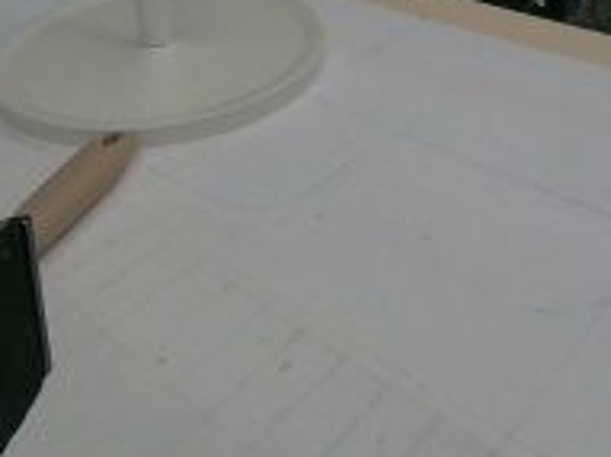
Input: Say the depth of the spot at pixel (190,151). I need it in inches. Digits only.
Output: 13.8
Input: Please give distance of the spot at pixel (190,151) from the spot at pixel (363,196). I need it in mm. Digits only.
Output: 95
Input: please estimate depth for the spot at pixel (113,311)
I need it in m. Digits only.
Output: 0.266
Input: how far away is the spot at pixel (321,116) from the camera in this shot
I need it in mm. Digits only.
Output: 371
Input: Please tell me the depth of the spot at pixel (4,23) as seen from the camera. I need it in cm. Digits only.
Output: 49.5
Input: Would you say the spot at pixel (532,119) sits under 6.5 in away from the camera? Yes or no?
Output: no
